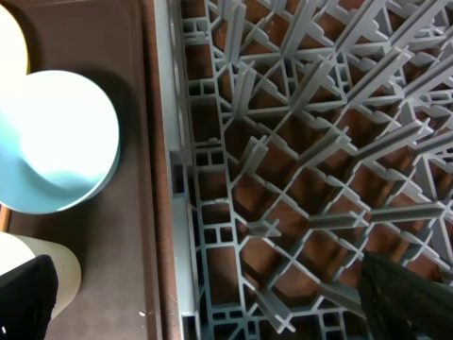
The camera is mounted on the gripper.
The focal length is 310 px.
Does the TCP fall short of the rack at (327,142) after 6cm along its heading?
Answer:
Yes.
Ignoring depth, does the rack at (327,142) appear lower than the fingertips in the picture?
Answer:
No.
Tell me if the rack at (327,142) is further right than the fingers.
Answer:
Yes.
